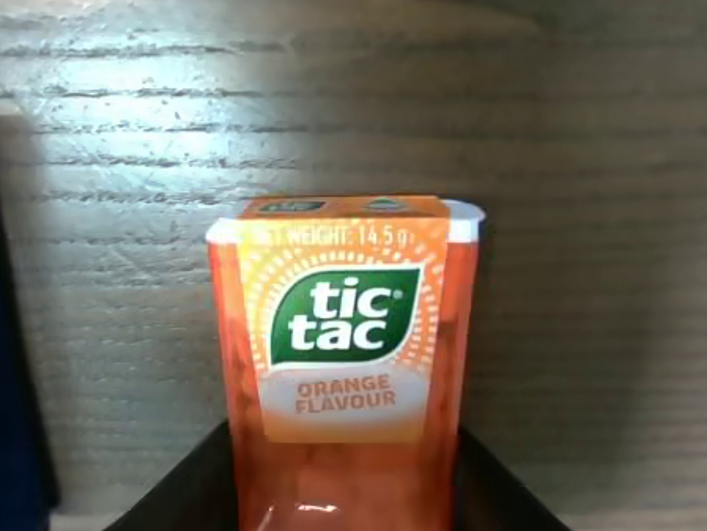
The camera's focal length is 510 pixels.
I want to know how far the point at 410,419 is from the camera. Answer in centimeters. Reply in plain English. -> Looking through the camera, the point at 410,419 is about 7.4 cm away.
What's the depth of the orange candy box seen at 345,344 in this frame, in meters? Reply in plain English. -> The camera is separated from the orange candy box seen at 345,344 by 0.071 m.
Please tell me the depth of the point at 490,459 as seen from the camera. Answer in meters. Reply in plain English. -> From the viewpoint of this photo, the point at 490,459 is 0.075 m away.
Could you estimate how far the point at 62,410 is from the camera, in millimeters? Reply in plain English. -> Relative to the camera, the point at 62,410 sits at a depth of 90 mm.
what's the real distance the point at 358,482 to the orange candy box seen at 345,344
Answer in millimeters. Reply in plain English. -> The real-world distance between the point at 358,482 and the orange candy box seen at 345,344 is approximately 22 mm.
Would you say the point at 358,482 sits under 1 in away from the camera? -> Nope.
